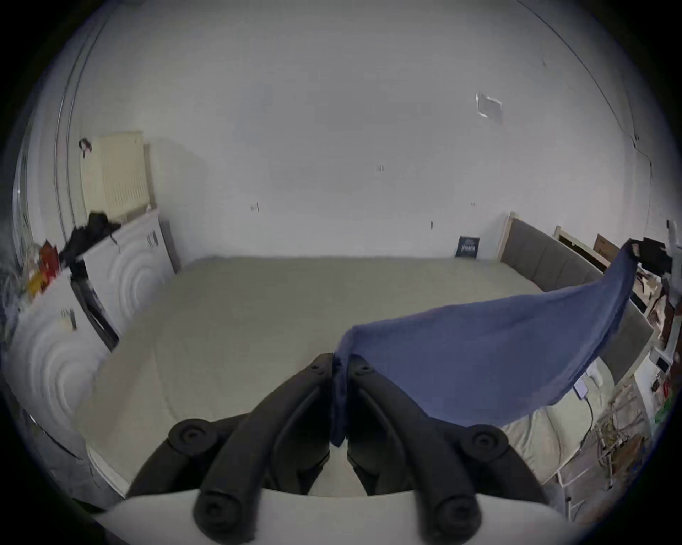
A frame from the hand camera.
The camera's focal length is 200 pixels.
In terms of distance from the camera, does the point at (x=490, y=224) exceed the point at (x=201, y=376)? Answer: Yes.
Tell me the distance from the camera to the point at (x=344, y=184). I need it in mm. Answer: ~935 mm.
Does the point at (x=366, y=208) fall at a range of less than 2000 mm from the camera? Answer: Yes.
Estimate the camera's range to the point at (x=459, y=127). I need it in mm. Answer: ~774 mm.
Tell me how far into the scene the point at (x=368, y=112) sits, measured from the camera. I need it in mm. Answer: ~752 mm.
